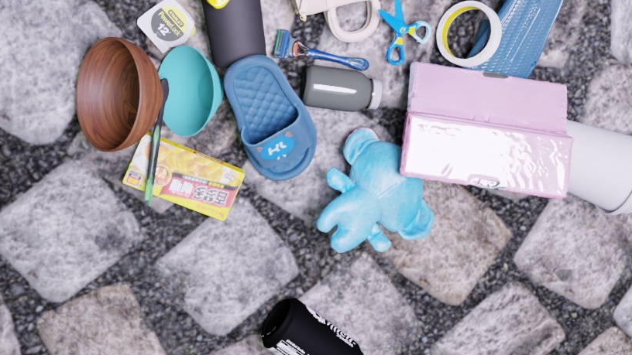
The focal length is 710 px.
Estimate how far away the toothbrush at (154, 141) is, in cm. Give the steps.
Opposite edges: (165, 78), (146, 202)
Real size across the view ≈ 17.1 cm
Apparent size = √((165 − 146)² + (202 − 78)²) = 125 px
Distance = focal length × real size / apparent size = 710 × 17.1 / 125 = 97.1 cm
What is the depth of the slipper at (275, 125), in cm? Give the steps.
Opposite edges: (242, 58), (295, 176)
Real size across the view ≈ 17.7 cm
Apparent size = √((295 − 242)² + (176 − 58)²) = 129 px
Distance = focal length × real size / apparent size = 710 × 17.7 / 129 = 97.4 cm
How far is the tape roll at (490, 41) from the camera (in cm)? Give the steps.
Opposite edges: (468, 0), (468, 67)
Real size across the view ≈ 9.6 cm
Apparent size = 67 − 0 = 67 px
Distance = focal length × real size / apparent size = 710 × 9.6 / 67 = 101.7 cm
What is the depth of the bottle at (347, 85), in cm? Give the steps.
Opposite edges: (302, 84), (382, 95)
Real size across the view ≈ 11.3 cm
Apparent size = √((382 − 302)² + (95 − 84)²) = 81 px
Distance = focal length × real size / apparent size = 710 × 11.3 / 81 = 99.0 cm
